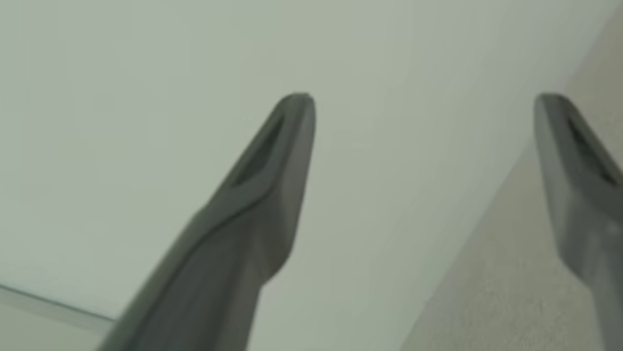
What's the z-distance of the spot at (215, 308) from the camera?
The camera is 0.076 m from the spot at (215, 308).
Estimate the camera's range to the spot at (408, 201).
Close to 0.821 m.
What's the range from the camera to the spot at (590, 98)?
The spot at (590, 98) sits about 0.375 m away.
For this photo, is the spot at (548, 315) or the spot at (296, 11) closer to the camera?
The spot at (548, 315) is closer.
